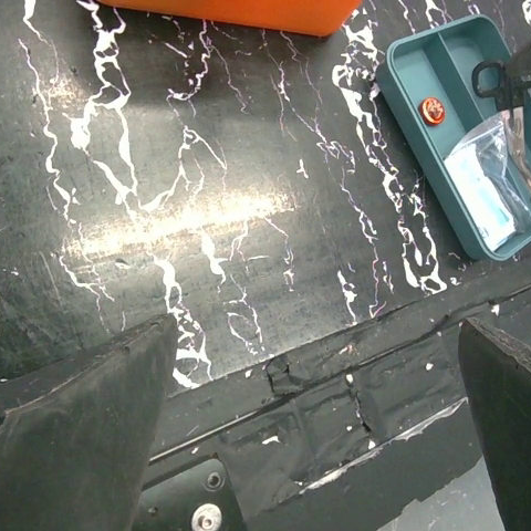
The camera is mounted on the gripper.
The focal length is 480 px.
Operator: Along the approach direction, how far must the gripper still advance to reach the teal tray at pixel (434, 58)?
Robot: Around 36.7 cm to go.
Operator: Along the direction of approach, how far does the scissors at pixel (512, 87) lie ahead of the tips?
Robot: Something like 32.9 cm.
Operator: In the left-right direction, how far is the scissors at pixel (512, 87) from the fingers?
Robot: 17.7 cm to the right to line up with the scissors at pixel (512, 87).
Operator: how far left-right is the teal tray at pixel (434, 58) relative to the hand
Robot: Estimate: 10.9 cm to the right.
